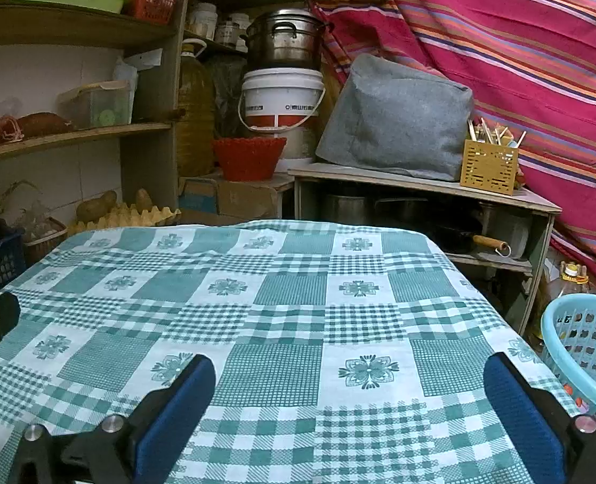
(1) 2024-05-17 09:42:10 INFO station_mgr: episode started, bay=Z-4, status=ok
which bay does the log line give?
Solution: Bay Z-4
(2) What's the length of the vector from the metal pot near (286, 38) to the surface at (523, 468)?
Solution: Around 120.6 cm.
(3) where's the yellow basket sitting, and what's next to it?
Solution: The yellow basket is on top of the wooden shelf unit, next to the item under the grey cloth cover.
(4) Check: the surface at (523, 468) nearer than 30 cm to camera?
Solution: Yes.
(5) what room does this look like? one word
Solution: Kitchen
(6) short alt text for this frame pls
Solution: Gripper over a cloth-covered kitchen table
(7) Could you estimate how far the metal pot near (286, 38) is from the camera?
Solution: Around 97.1 cm.
